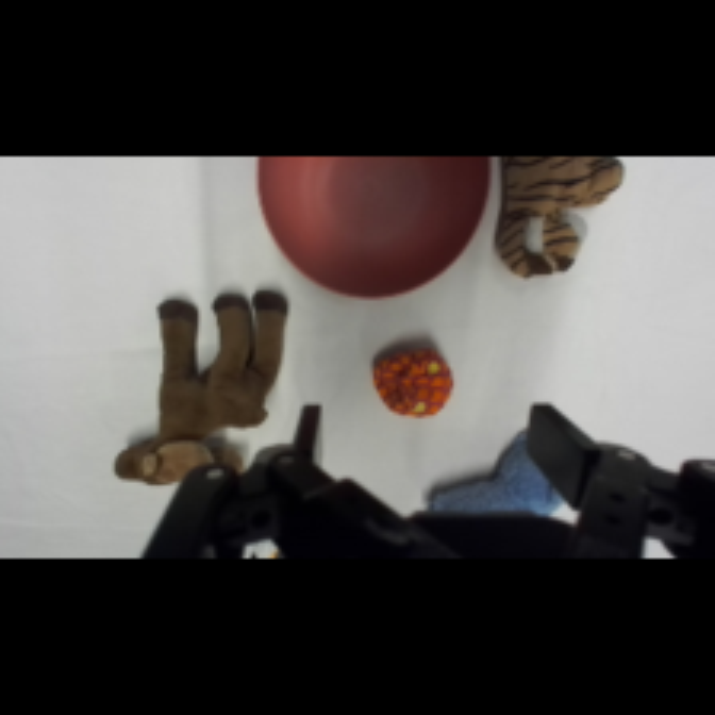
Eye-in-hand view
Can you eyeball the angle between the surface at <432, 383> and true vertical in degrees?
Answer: 78
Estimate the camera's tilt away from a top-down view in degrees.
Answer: 19
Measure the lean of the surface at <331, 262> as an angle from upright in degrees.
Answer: 31
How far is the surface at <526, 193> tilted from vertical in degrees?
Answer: 34
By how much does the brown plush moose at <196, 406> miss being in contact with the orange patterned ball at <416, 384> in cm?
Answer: 9
